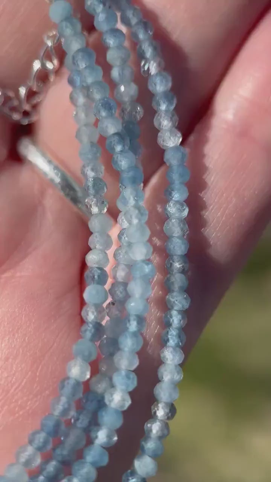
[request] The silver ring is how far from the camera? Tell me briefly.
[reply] From the viewpoint of this photo, the silver ring is 0.110 m away.
